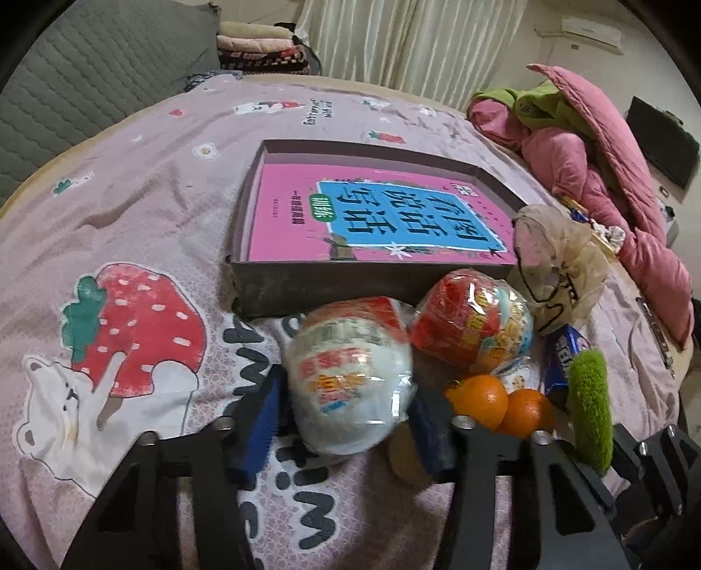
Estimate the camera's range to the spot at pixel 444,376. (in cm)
13.7 centimeters
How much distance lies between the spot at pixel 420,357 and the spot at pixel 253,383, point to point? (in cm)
8.8 centimeters
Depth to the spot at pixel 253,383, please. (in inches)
4.5 inches
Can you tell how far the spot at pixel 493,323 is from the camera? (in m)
0.114 meters
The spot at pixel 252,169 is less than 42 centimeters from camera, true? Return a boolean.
true
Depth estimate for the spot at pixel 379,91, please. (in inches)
38.5 inches
